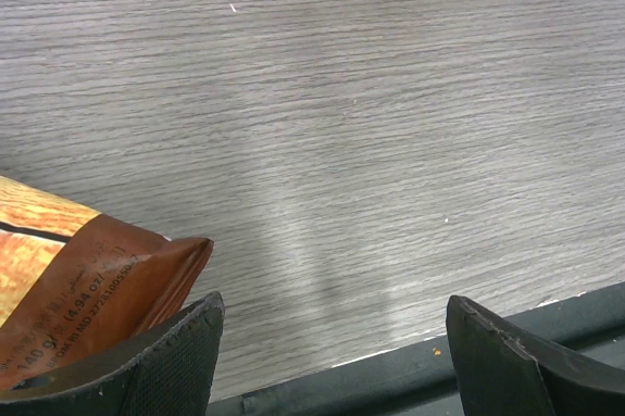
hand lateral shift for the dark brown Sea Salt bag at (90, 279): 71 mm to the left
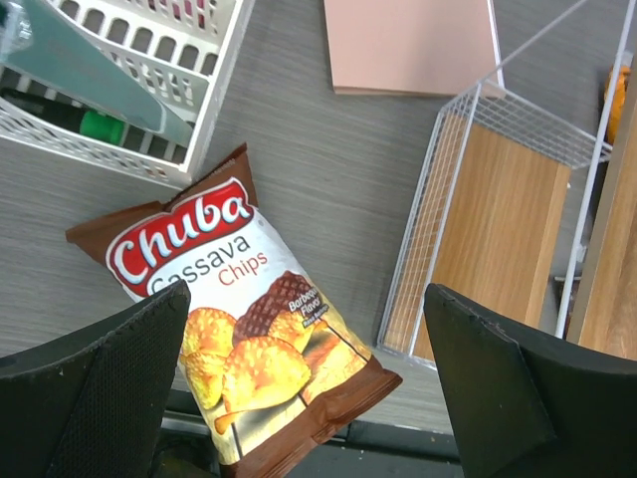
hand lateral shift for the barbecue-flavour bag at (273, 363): 33 mm to the left
